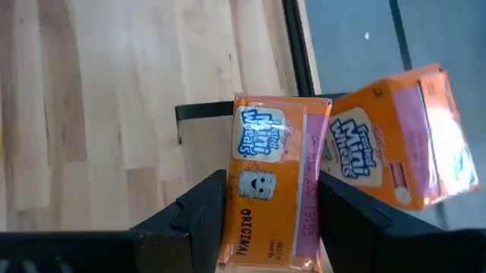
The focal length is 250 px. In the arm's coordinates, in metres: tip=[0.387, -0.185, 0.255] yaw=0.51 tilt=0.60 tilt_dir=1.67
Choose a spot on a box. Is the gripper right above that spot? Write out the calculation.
Box: pixel (270, 182)
Going straight down, the gripper lands at: (271, 178)
Error right in the image ≈ -0.007 m
Error up in the image ≈ -0.002 m
Image right, in the arm's axes = (cos(yaw), sin(yaw)) = (cos(0.51), sin(0.51)) = (0.873, 0.488)
Image up, in the arm's axes = (-sin(yaw), cos(yaw)) = (-0.488, 0.873)
Move = error right × image right + error up × image up = -0.007 × (0.873, 0.488) + (-0.002) × (-0.488, 0.873) = (-0.005, -0.005) m
New position = tip + move = (0.387, -0.185) + (-0.005, -0.005) = (0.382, -0.190) m
Length of the move = √((-0.005)² + (-0.005)²) = 0.007 m
Lined up (within 0.02 m)? 0.007 < 0.02, so yes
